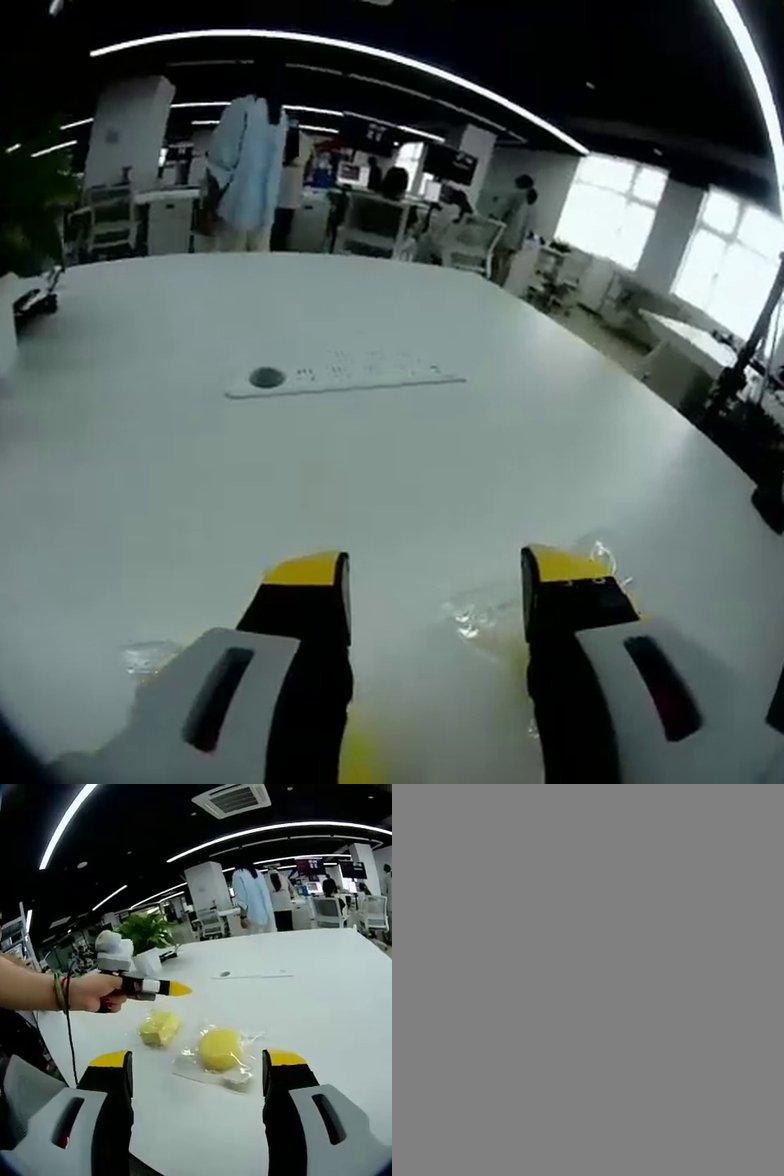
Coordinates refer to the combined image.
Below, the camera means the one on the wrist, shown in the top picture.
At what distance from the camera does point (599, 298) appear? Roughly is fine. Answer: 162 inches
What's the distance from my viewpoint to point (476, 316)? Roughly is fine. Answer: 27 inches
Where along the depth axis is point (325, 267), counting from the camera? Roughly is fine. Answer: 30 inches
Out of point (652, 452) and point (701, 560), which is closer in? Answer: Point (701, 560)
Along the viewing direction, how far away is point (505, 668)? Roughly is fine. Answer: 6 inches
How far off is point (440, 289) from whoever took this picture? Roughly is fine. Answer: 31 inches
